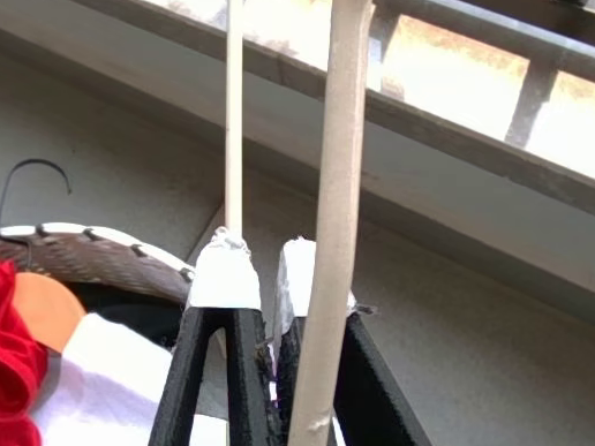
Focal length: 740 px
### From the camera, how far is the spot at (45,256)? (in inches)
Estimated at 20.3 in.

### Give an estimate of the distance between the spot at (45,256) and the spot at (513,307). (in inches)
They're about 19.4 in apart.

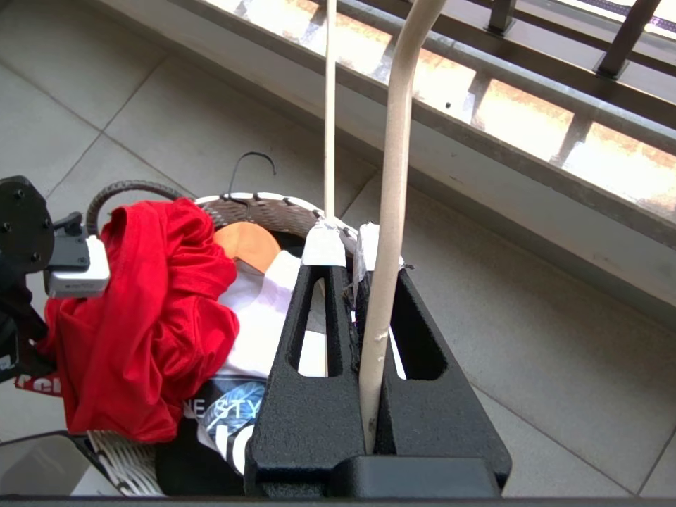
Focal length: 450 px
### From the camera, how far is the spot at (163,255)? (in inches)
Estimated at 15.7 in.

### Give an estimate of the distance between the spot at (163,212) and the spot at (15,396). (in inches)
They're about 27.8 in apart.

